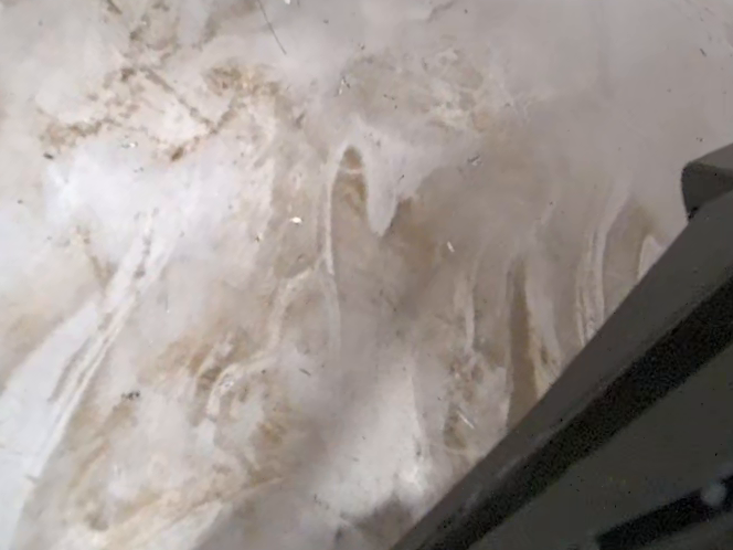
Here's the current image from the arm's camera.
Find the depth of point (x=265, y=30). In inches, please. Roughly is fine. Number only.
7
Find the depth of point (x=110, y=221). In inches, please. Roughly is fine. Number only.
5
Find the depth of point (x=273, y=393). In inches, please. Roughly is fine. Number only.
5
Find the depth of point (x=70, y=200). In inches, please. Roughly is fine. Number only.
5
